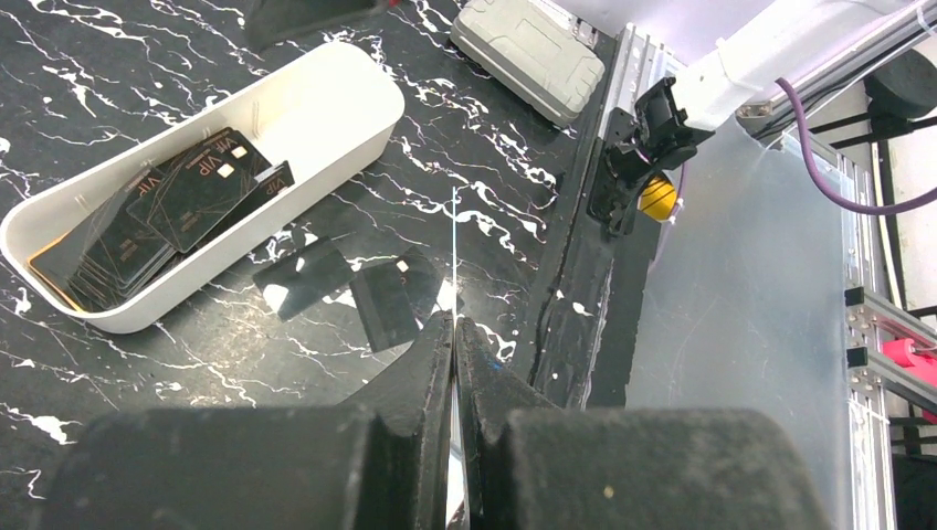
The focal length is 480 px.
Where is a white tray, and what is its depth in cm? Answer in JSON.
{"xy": [317, 115], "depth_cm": 51.1}
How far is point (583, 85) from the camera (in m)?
0.633
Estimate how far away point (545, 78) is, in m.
0.610
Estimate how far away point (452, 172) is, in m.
0.569
